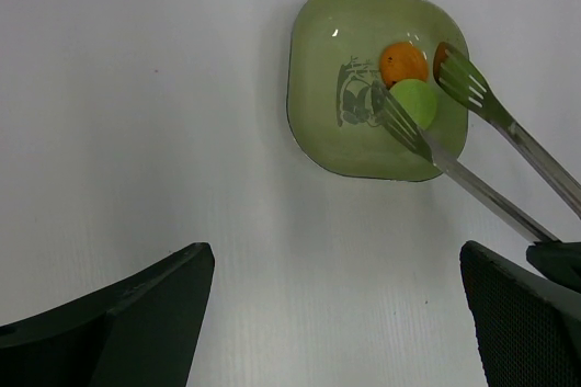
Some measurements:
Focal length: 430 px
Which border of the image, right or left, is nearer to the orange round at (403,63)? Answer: right
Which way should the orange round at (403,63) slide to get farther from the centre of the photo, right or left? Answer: right
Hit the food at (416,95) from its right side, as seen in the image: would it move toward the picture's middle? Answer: yes
